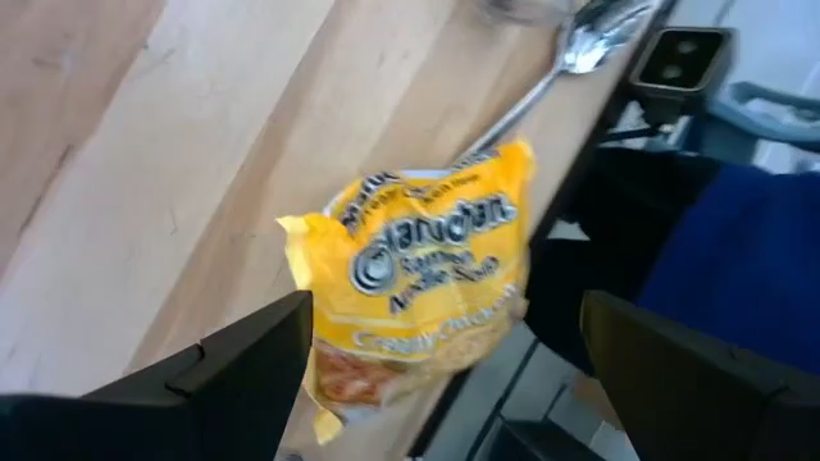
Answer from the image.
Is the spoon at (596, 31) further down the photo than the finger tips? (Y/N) N
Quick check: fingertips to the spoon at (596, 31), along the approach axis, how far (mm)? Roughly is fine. 158
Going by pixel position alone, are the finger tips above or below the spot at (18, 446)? above
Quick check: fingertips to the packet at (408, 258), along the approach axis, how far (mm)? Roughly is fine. 58
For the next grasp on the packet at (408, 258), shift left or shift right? left
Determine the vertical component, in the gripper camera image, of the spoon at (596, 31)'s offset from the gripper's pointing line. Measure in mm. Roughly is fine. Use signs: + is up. 84
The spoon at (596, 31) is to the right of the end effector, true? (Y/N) Y
